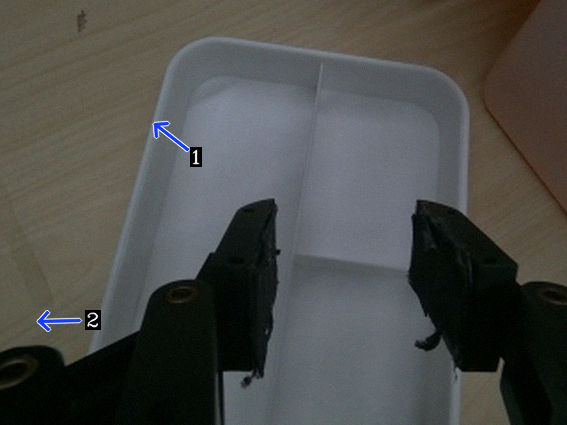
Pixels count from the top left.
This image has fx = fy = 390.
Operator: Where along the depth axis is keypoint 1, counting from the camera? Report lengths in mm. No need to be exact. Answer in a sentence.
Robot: Relative to the camera, keypoint 1 sits at a depth of 197 millimeters.
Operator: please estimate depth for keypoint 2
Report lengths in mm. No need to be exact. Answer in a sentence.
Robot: The depth of keypoint 2 is 200 millimeters.
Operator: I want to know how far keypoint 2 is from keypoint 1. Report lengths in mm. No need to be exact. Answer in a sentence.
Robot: The straight-line distance between keypoint 2 and keypoint 1 is 113 millimeters.
